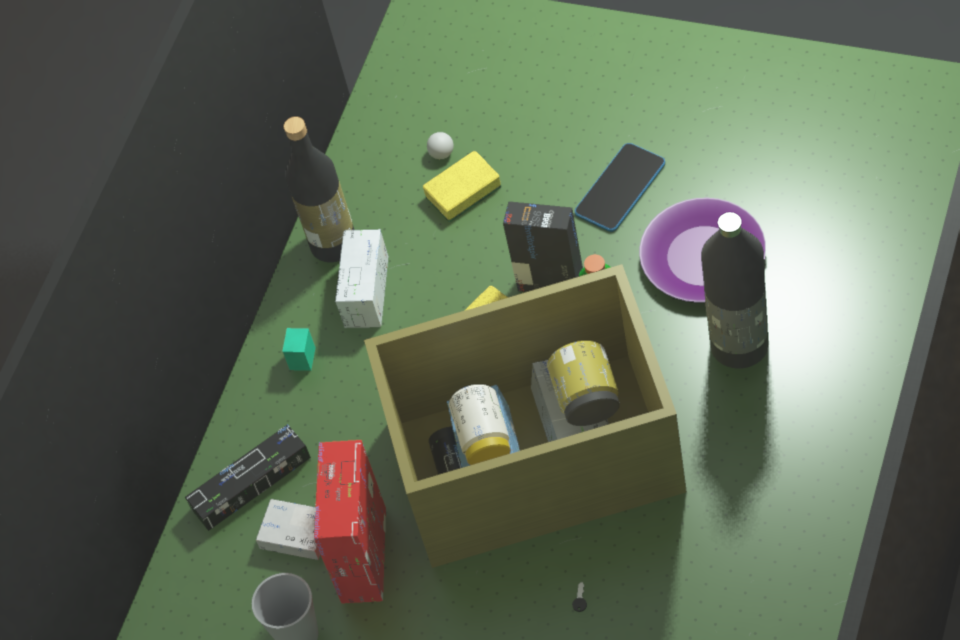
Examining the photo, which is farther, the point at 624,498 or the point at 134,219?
the point at 134,219

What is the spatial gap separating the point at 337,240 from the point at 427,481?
1.922ft

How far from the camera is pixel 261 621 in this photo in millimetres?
3133

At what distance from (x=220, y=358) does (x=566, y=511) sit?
2.938ft

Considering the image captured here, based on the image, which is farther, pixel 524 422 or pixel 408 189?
pixel 408 189

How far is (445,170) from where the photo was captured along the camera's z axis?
361.3 centimetres

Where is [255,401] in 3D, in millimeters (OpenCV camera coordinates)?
(-339, 123, 3463)

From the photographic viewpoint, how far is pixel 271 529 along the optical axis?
3.305 metres

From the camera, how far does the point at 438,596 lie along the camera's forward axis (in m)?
3.240

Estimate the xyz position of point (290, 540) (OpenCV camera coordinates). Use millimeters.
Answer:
(-272, 317, 3290)

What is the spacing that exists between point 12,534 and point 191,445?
1.978ft

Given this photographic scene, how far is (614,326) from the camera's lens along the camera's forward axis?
3337 millimetres

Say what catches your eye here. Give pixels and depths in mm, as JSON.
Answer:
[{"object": "cup", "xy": [286, 608], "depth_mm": 3229}]

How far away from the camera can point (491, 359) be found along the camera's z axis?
332.5 cm

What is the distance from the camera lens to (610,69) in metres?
3.719

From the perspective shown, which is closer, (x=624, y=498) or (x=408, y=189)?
(x=624, y=498)

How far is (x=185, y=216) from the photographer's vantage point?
11.977ft

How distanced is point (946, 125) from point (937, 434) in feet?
2.247
